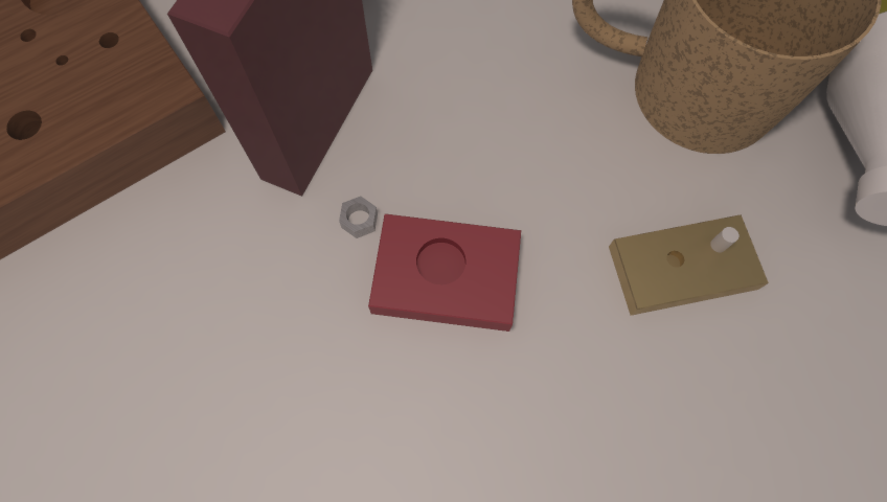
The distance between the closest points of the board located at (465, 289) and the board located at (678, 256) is 4 cm.
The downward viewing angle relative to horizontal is 69 degrees.
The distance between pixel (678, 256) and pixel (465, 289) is 10 cm.
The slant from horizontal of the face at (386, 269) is 0 degrees.
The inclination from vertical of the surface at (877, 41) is 35 degrees.
